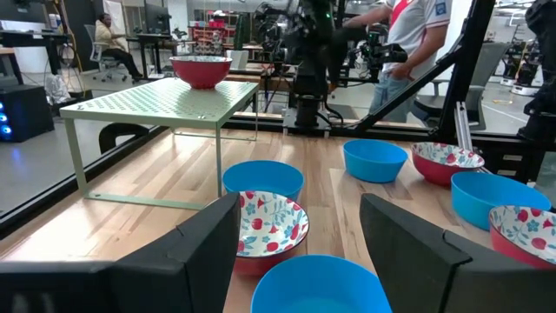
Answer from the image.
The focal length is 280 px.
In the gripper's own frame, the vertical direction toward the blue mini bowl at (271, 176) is down.
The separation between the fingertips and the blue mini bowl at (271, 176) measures 346 mm.
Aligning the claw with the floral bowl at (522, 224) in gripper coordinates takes 287 mm right and 137 mm down.
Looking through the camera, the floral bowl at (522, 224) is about 341 mm away.
